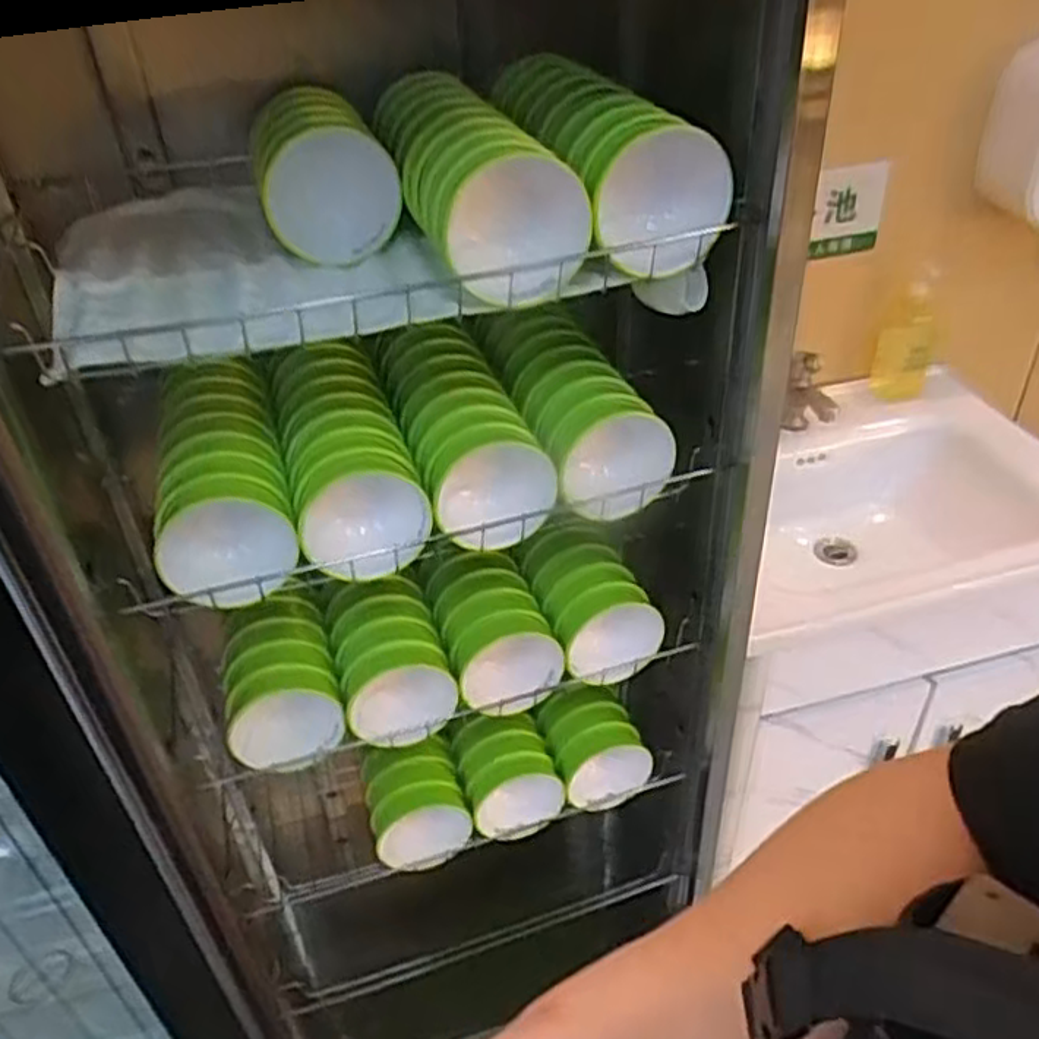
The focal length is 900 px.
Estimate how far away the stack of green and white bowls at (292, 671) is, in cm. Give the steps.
Endpoints: (286, 592), (286, 771)
True size ~ 18.0 cm
Size in the image = 771 - 592 = 179 px
Depth = focal length * true size / size in the image = 900 * 18.0 / 179 = 90.5 cm
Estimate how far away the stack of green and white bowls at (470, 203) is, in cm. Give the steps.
Endpoints: (399, 79), (559, 291)
True size ~ 21.3 cm
Size in the image = sqrt((559 - 399)**2 + (291 - 79)**2) = 266 px
Depth = focal length * true size / size in the image = 900 * 21.3 / 266 = 72.1 cm
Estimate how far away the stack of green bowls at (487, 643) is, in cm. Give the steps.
Endpoints: (464, 550), (520, 712)
True size ~ 18.2 cm
Size in the image = sqrt((520 - 464)**2 + (712 - 550)**2) = 171 px
Depth = focal length * true size / size in the image = 900 * 18.2 / 171 = 95.8 cm
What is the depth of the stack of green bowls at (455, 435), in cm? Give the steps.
Endpoints: (429, 323), (514, 545)
True size ~ 22.9 cm
Size in the image = sqrt((514 - 429)**2 + (545 - 323)**2) = 238 px
Depth = focal length * true size / size in the image = 900 * 22.9 / 238 = 86.6 cm
